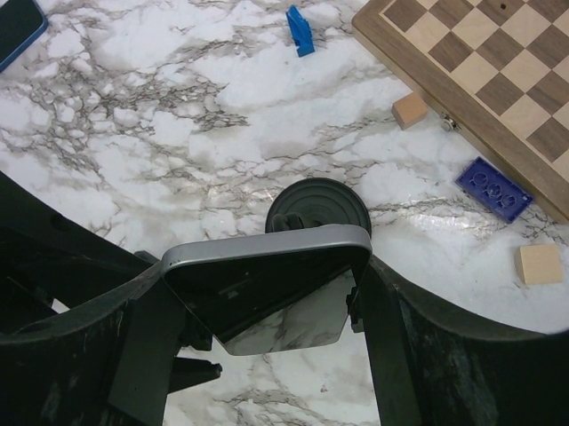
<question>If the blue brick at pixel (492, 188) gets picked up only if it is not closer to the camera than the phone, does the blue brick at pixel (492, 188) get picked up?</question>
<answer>yes</answer>
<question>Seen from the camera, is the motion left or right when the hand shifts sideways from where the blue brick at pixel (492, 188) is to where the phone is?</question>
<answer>left</answer>
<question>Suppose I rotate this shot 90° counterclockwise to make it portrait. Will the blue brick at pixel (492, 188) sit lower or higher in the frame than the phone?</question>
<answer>higher</answer>
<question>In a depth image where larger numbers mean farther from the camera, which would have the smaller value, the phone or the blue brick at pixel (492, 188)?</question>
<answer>the phone</answer>
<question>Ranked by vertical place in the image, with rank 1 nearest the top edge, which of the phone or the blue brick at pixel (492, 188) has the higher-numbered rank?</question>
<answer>the phone</answer>
